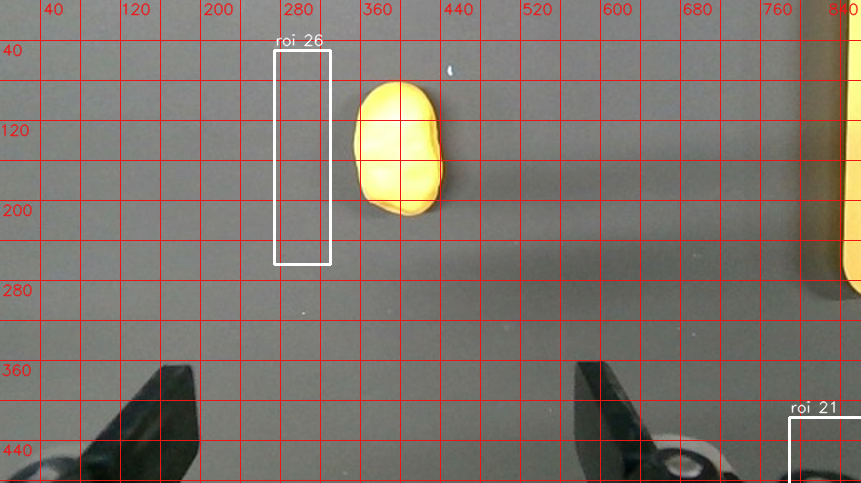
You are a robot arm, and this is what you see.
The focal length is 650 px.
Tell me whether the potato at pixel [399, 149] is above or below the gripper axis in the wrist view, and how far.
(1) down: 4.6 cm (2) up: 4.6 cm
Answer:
2
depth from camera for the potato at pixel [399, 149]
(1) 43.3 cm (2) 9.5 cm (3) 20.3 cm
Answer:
1
